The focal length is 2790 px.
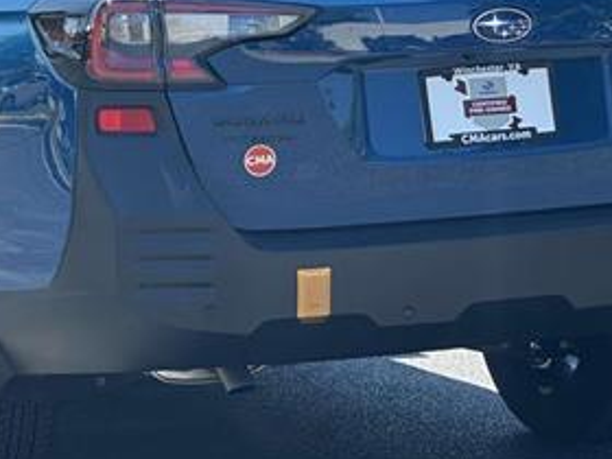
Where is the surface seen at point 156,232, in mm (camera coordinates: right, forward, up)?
(-306, 5705, -7)

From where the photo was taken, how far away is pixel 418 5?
585cm

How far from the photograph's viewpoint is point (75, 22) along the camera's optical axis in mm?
5785

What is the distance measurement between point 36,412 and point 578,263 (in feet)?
4.13

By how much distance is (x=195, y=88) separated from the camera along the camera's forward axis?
5.71m

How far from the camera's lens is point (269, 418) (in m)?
7.47

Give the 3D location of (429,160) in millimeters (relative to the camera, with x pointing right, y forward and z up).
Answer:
(259, 5869, 144)

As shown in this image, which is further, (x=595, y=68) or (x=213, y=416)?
(x=213, y=416)

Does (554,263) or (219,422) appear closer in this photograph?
(554,263)

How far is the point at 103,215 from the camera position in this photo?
5.72 meters

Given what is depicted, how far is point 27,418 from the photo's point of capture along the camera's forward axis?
20.5ft

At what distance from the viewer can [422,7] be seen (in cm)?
585

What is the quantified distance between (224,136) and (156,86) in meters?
0.17

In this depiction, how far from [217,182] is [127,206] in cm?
19

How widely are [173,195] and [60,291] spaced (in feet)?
1.09

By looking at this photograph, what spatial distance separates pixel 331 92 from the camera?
19.0 feet

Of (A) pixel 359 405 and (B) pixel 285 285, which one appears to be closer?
(B) pixel 285 285

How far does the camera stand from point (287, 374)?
7.98 meters

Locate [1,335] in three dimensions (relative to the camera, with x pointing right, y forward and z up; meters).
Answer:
(-0.65, 5.96, -0.23)

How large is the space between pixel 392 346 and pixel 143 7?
0.90 meters

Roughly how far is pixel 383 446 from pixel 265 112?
1.61 m
